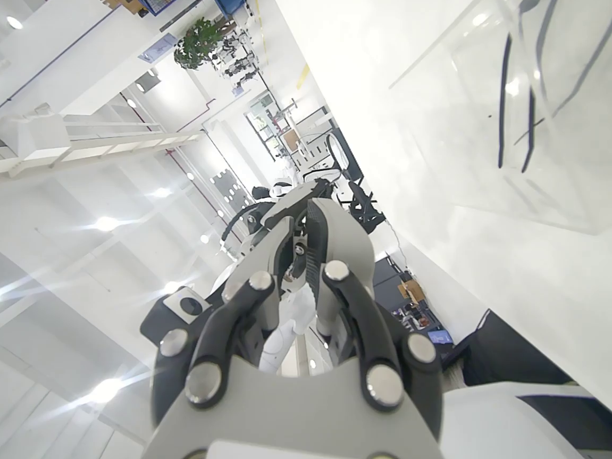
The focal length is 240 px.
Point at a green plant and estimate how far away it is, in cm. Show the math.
Position in the image: (194, 49)
Opposite edges: (181, 66), (214, 25)
Apparent span = sqrt((214 - 181)^2 + (66 - 25)^2) = 53 px
Physical span ≈ 105.1 cm
Distance = focal length * physical span / apparent span = 240 * 105.1 / 53 = 475.9 cm
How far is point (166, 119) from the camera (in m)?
6.58
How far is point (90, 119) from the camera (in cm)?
481.8
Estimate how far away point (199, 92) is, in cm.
633.2
